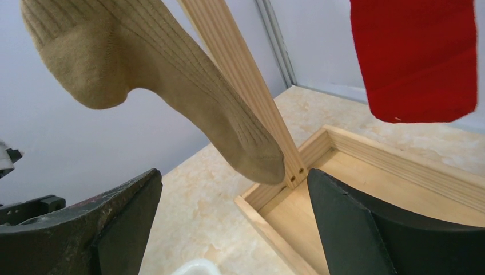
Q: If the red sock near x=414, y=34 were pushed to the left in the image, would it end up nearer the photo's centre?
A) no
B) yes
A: B
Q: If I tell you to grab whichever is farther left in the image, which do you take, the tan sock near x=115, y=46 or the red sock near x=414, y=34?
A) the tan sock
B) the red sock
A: A
